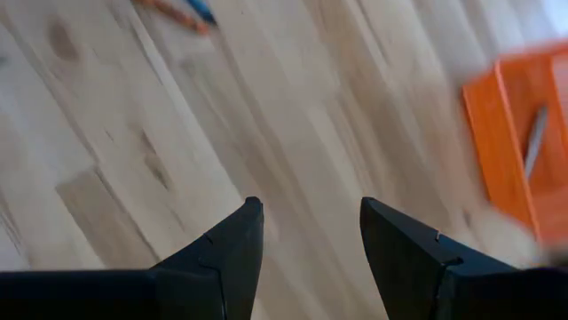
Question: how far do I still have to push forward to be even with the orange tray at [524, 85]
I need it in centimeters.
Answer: about 18.7 centimeters

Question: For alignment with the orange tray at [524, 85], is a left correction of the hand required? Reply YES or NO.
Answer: NO

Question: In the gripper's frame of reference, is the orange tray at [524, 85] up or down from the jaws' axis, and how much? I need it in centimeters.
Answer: up by 2.6 centimeters

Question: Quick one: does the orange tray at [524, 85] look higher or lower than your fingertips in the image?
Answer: higher

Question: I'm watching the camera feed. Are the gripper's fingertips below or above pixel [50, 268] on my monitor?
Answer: above

